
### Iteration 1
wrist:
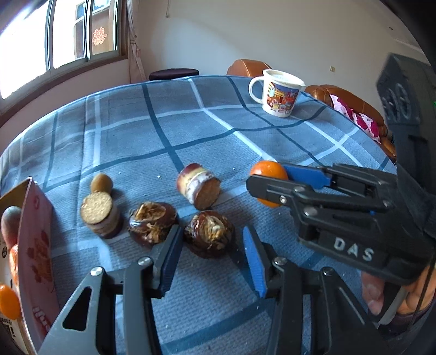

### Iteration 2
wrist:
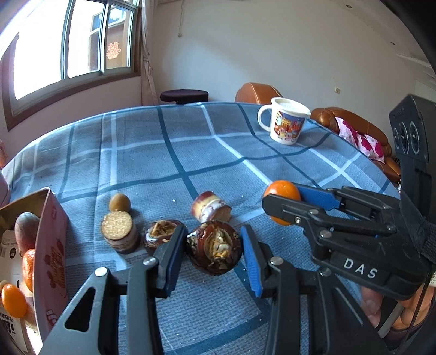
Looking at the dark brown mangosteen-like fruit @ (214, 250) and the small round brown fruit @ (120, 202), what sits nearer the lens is the dark brown mangosteen-like fruit.
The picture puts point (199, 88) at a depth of 2.09 m.
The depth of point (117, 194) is 0.17 m.
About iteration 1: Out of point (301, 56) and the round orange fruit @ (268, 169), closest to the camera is the round orange fruit @ (268, 169).
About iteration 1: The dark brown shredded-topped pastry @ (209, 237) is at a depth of 0.11 m.
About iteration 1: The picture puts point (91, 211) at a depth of 0.11 m.
